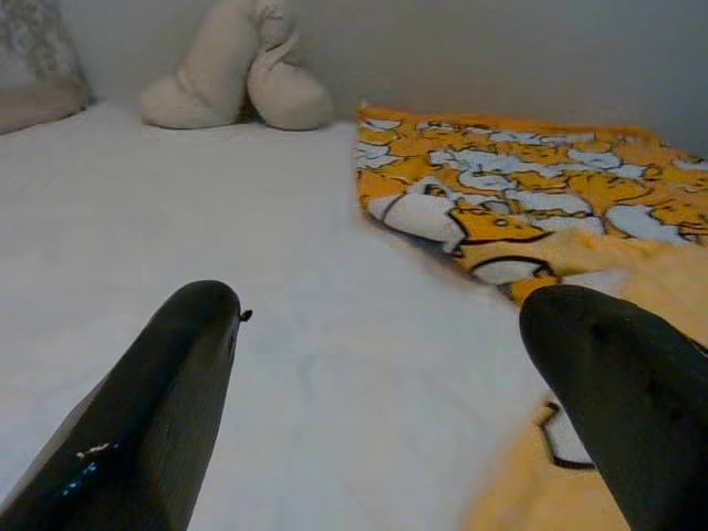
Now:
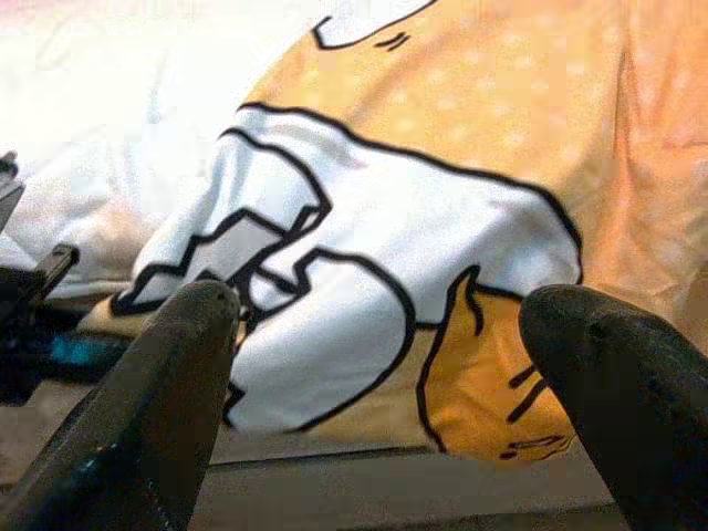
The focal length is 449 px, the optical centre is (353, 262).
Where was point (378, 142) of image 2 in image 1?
out of view
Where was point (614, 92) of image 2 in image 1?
out of view
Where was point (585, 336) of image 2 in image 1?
on the gripper
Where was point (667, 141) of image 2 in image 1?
out of view
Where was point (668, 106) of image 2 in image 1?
out of view
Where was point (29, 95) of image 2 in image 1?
out of view
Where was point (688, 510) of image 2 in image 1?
on the gripper
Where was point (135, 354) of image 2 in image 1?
on the gripper
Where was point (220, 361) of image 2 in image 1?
on the gripper
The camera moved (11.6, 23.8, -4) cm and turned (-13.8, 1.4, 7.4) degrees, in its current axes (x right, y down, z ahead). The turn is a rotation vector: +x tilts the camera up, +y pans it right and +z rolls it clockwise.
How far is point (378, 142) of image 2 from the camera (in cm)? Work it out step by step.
In image 1: out of view, so can't triangulate
Estimated depth ≈ 24.4 cm
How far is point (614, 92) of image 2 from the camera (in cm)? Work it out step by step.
In image 1: out of view, so can't triangulate
Estimated depth ≈ 24.0 cm
